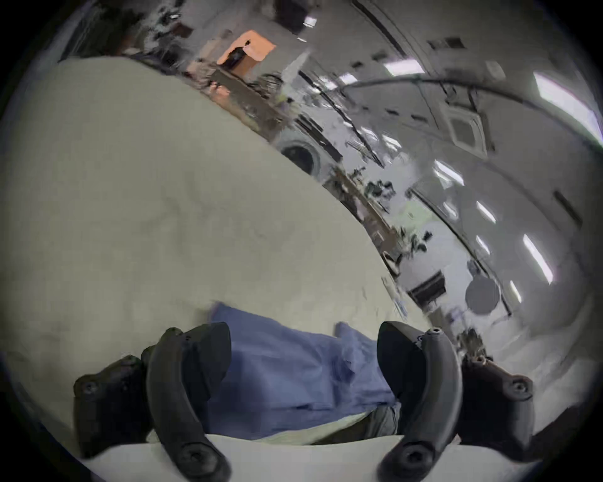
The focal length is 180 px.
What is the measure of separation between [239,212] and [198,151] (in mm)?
189

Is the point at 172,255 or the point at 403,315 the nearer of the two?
the point at 172,255

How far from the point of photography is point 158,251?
16.2 cm

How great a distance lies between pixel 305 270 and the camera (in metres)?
0.395

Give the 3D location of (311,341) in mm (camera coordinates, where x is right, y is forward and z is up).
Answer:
(15, 256, -158)

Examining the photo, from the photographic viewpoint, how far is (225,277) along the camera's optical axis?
0.729 ft

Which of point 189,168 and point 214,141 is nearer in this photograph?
point 189,168

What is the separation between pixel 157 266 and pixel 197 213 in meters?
0.115

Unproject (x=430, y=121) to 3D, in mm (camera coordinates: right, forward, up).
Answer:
(5183, 4903, 4862)

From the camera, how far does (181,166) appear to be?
0.264m

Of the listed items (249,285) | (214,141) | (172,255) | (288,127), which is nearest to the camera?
(172,255)

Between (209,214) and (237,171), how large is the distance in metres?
0.209

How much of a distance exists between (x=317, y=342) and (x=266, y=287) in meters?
0.126

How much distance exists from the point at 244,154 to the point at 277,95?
4.238 ft

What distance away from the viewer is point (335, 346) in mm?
296

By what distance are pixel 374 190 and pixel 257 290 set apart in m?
4.832

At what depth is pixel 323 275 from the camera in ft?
1.476

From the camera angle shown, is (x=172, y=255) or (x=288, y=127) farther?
(x=288, y=127)

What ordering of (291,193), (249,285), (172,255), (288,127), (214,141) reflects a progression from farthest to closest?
(288,127) → (291,193) → (214,141) → (249,285) → (172,255)

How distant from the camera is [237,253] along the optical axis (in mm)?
267

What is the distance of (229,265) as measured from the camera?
0.790ft

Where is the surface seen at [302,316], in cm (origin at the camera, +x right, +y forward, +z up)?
(0.1, 29.7, -13.1)

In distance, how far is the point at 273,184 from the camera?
1.864 feet
